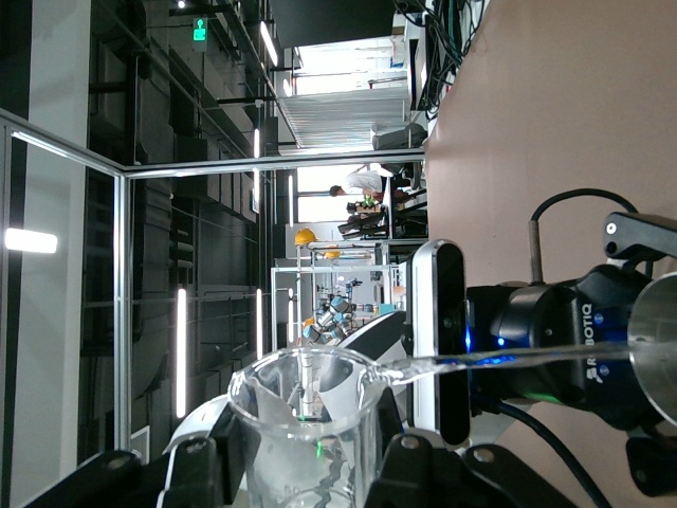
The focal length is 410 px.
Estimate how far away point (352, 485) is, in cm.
13.0
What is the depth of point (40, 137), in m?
1.15
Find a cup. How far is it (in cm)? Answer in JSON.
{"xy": [304, 402], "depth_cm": 16.2}
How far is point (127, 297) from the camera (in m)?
1.53
